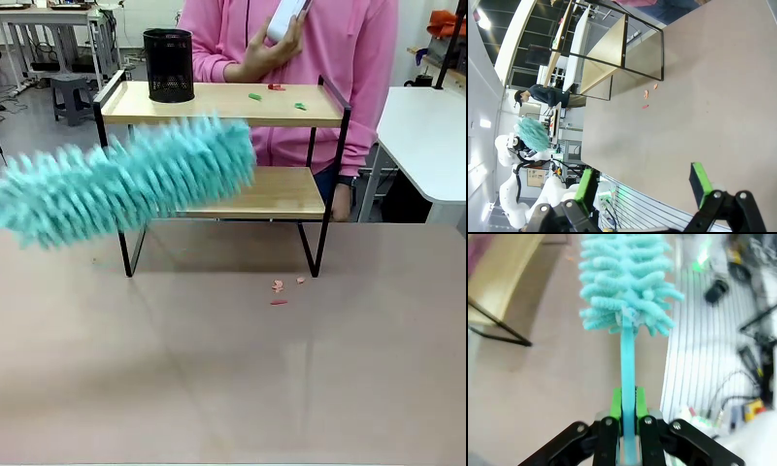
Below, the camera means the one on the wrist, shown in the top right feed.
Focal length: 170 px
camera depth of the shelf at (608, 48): 582 millimetres
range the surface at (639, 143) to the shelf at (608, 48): 358 millimetres
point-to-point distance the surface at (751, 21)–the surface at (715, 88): 204 millimetres
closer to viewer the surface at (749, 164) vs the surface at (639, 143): the surface at (749, 164)
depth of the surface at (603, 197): 987 millimetres
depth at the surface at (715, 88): 381 millimetres
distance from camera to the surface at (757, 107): 280 millimetres
